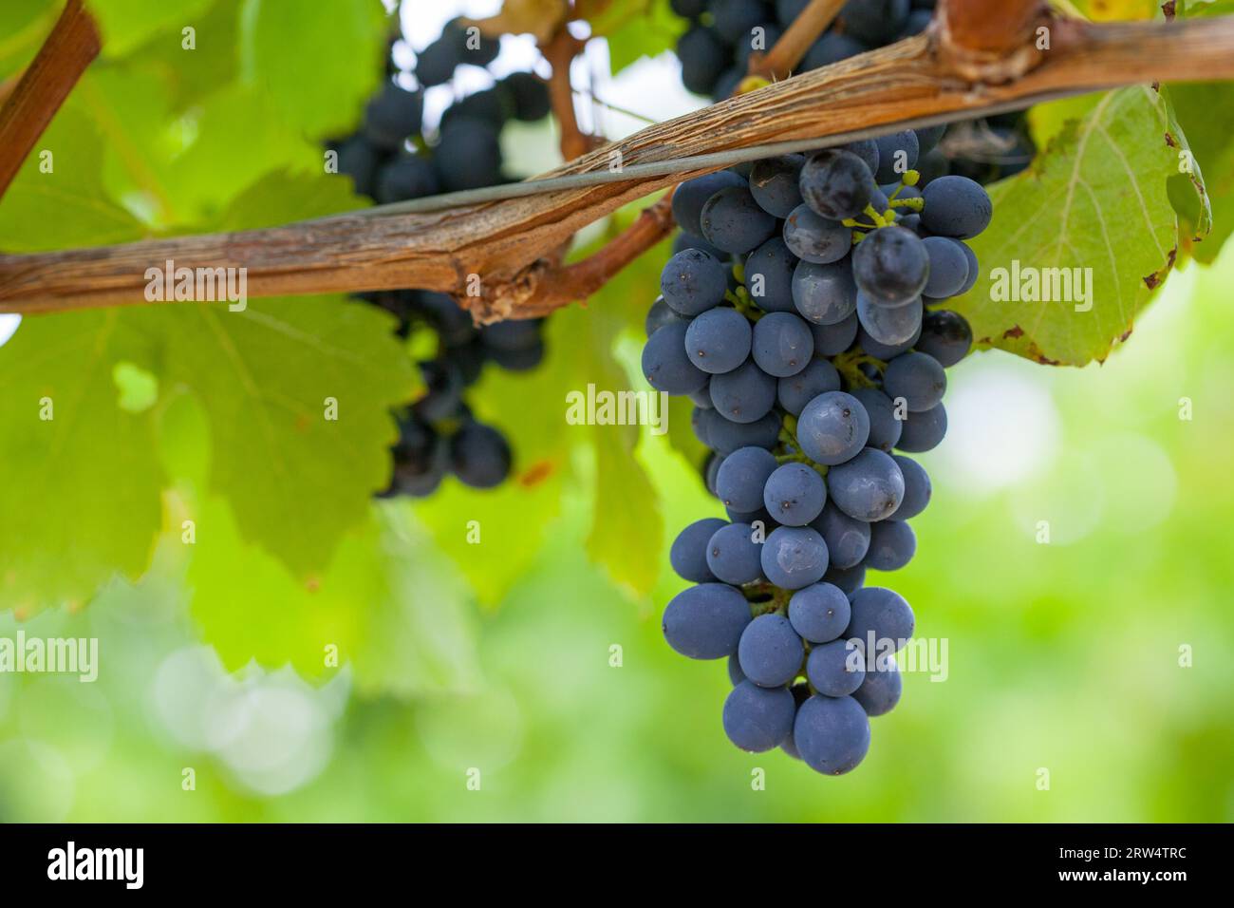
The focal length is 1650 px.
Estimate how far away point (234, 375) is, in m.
0.583
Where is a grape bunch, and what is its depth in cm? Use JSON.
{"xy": [810, 422], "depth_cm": 41.6}
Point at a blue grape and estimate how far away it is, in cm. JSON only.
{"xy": [706, 620], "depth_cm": 42.1}
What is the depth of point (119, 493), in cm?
58.6
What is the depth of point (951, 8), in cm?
36.1
